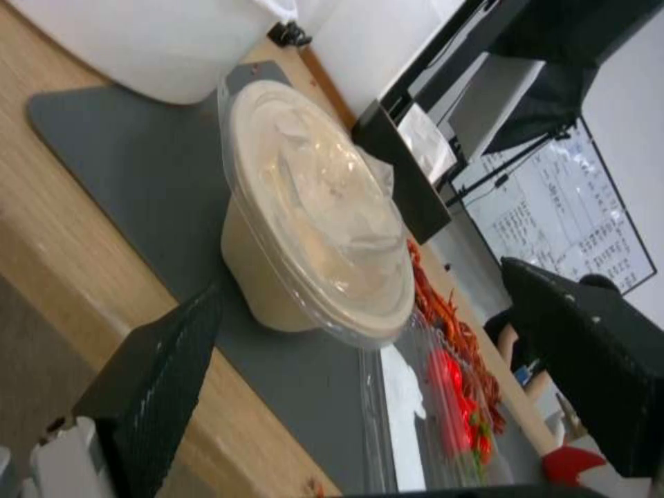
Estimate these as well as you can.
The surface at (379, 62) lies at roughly 72.4 cm from the camera.
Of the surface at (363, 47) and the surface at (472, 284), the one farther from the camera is the surface at (472, 284).
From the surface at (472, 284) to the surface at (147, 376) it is 326.7 cm.
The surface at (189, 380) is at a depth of 9.3 cm.
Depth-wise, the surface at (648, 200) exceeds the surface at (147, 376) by 247.0 cm.
